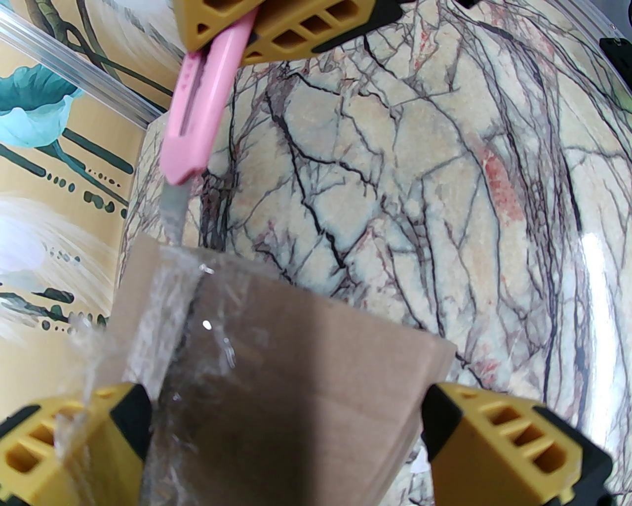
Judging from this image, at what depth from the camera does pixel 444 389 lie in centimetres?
8.1

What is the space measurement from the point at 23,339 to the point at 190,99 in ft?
1.379

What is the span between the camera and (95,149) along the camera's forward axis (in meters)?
0.482

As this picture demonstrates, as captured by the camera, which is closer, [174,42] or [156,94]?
[174,42]

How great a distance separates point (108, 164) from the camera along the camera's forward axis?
506 mm

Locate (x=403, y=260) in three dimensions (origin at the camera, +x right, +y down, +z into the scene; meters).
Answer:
(0.089, 0.013, 0.242)

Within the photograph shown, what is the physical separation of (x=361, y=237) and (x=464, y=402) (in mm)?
202

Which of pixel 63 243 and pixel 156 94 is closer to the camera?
pixel 63 243

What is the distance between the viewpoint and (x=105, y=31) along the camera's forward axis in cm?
39.2

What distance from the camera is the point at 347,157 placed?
29.8 cm

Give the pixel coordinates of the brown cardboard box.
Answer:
[296,369]

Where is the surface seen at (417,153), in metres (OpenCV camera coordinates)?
(0.113, -0.076, 0.261)

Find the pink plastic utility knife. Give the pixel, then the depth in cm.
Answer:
[196, 114], 9.8 cm

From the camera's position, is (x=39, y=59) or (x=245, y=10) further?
(x=39, y=59)

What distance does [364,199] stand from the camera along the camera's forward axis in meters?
0.275

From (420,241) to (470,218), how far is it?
45 mm

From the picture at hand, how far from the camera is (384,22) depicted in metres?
0.091

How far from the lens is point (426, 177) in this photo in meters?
0.250

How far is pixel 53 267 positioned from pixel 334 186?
0.399 m
